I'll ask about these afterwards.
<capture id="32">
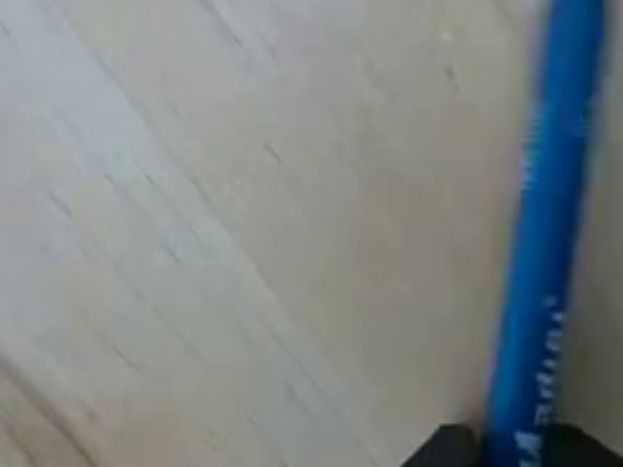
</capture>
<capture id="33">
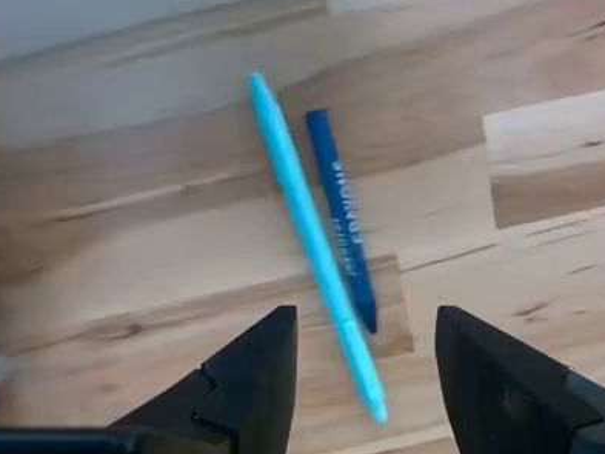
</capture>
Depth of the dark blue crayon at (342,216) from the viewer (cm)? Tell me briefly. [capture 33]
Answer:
Somewhere near 18.8 centimeters.
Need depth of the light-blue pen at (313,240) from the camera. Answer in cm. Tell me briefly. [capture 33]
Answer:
Around 18.9 centimeters.
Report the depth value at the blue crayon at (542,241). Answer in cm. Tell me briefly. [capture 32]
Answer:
9.2 centimeters or so.
